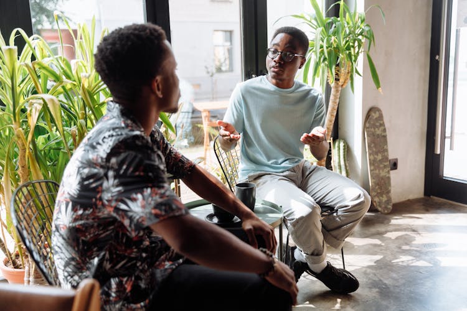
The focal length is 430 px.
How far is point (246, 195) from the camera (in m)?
1.603
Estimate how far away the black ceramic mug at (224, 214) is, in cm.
148.5
